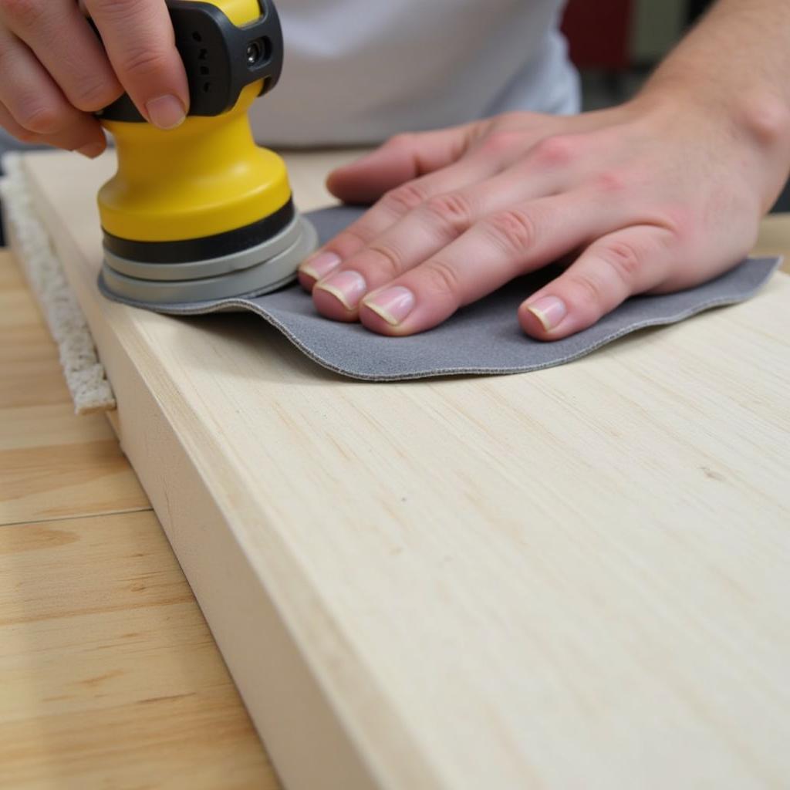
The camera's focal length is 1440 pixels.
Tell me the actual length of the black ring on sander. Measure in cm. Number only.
8.3
